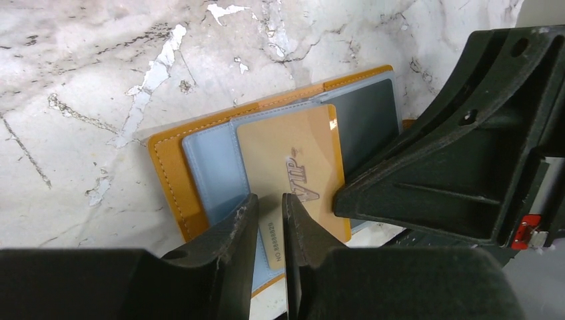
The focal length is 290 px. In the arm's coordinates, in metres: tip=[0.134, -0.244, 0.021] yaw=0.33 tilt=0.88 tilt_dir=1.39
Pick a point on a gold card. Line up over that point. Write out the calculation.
Gold card: at (289, 143)
Where the gripper would land: (265, 197)
Error right in the picture ≈ 0.013 m
Error up in the picture ≈ 0.028 m
Picture right, in the arm's axes = (cos(yaw), sin(yaw)) = (cos(0.33), sin(0.33)) = (0.946, 0.324)
Picture up, in the arm's axes = (-sin(yaw), cos(yaw)) = (-0.324, 0.946)
Move = error right × picture right + error up × picture up = 0.013 × (0.946, 0.324) + 0.028 × (-0.324, 0.946) = (0.003, 0.031) m
Target = tip + move = (0.134, -0.244) + (0.003, 0.031) = (0.137, -0.213) m
Distance to move = √(0.003² + 0.031²) = 0.031 m
Lined up before moving (within 0.02 m)? 0.031 ≥ 0.02, so no
